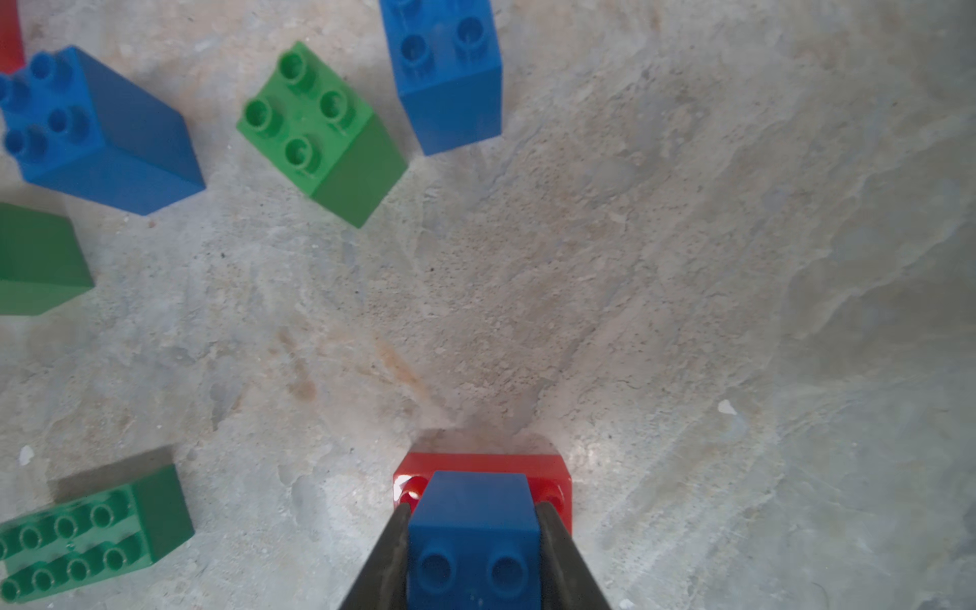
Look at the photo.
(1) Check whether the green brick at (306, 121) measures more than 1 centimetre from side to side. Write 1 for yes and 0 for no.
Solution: 1
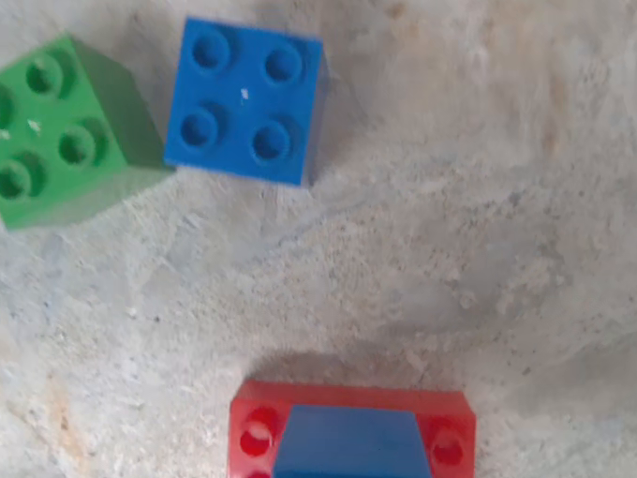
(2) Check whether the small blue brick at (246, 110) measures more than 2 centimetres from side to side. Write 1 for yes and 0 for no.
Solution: 1
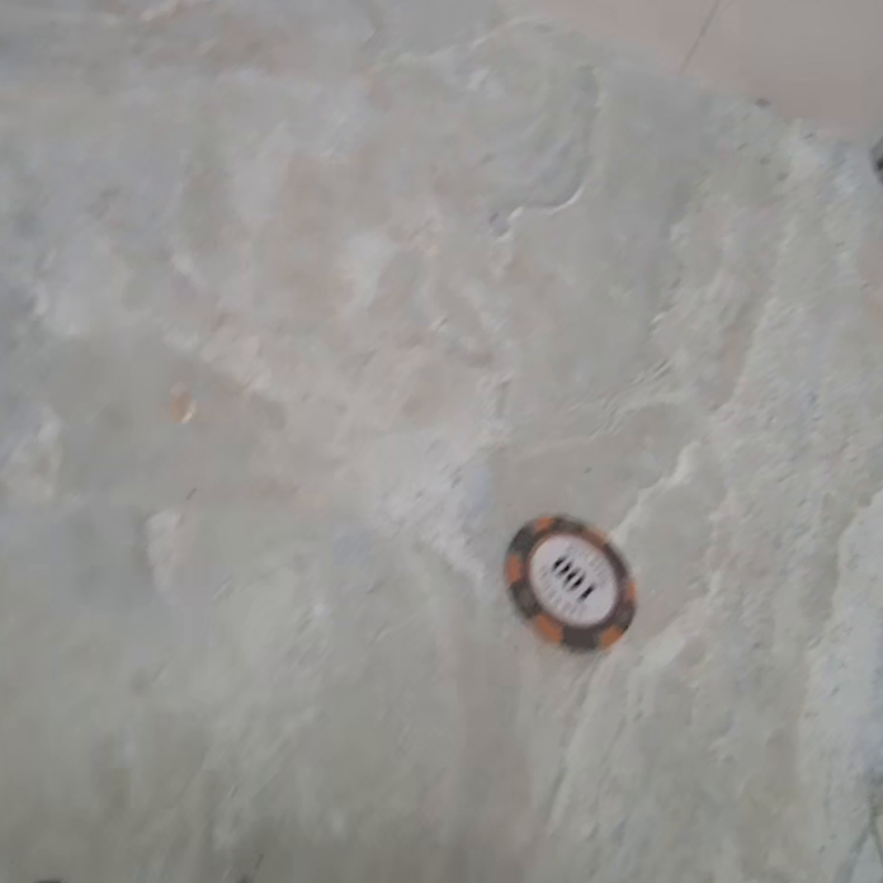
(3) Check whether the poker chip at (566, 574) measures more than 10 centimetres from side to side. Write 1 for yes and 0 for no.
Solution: 0
